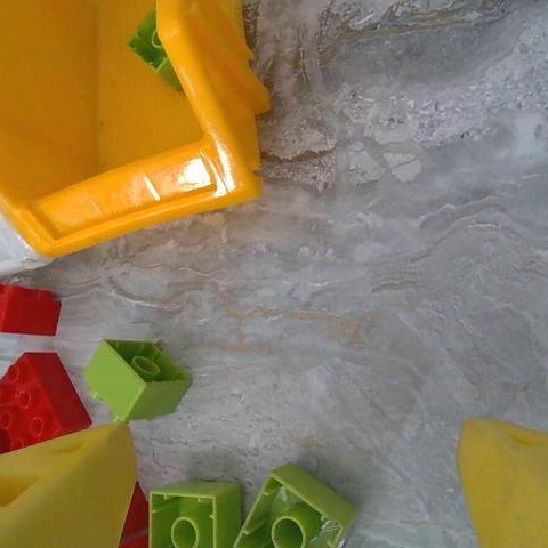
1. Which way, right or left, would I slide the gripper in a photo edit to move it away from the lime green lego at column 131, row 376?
right
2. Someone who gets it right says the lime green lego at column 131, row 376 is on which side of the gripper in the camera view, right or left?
left
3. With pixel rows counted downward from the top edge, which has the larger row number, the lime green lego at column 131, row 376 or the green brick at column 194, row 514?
the green brick
